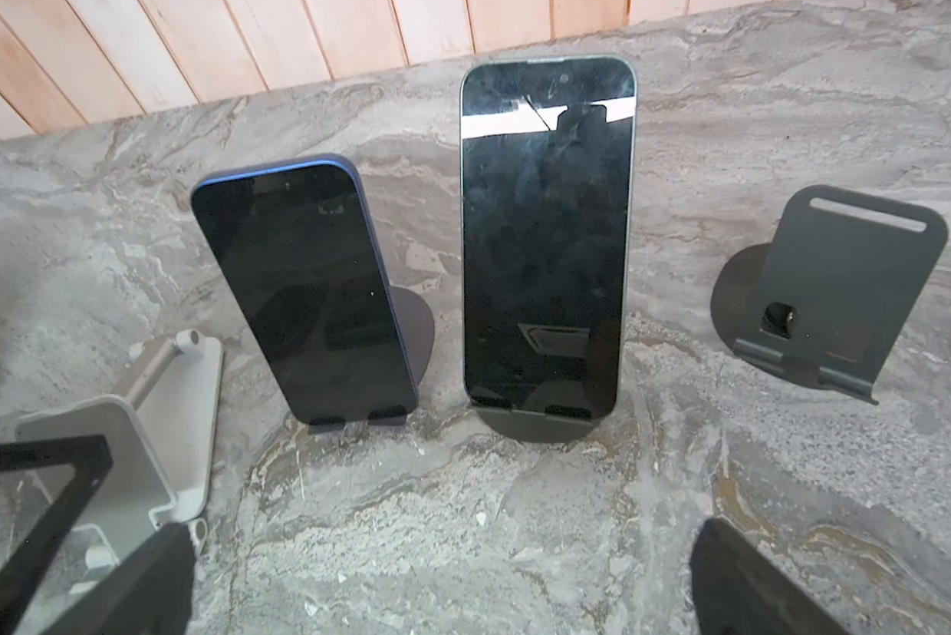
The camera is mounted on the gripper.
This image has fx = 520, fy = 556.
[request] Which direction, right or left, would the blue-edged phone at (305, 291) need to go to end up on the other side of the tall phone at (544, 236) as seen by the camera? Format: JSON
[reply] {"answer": "right"}
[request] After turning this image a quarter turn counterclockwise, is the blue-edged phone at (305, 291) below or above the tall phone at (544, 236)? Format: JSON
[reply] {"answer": "below"}
